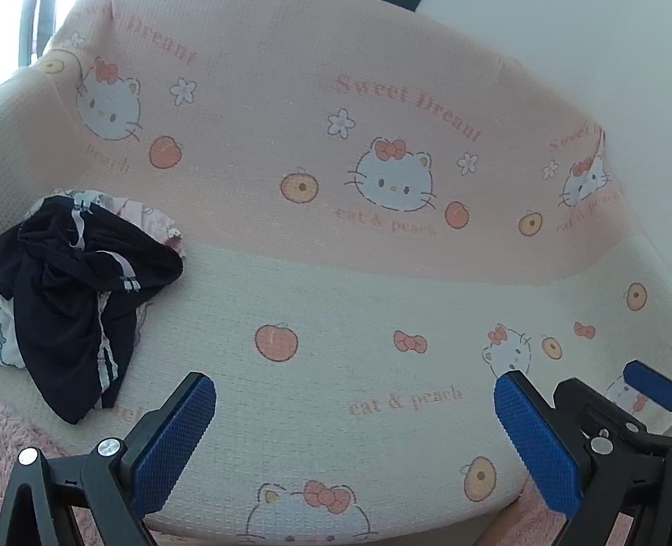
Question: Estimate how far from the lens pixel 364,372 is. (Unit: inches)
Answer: Pixel 364,372 sits about 16.4 inches away.

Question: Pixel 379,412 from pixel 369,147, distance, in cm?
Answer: Somewhere around 46.7 centimetres.

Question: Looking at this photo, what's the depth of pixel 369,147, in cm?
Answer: The depth is 60.9 centimetres.

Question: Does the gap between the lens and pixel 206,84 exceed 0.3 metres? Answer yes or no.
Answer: Yes.

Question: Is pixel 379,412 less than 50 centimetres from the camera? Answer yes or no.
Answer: Yes.

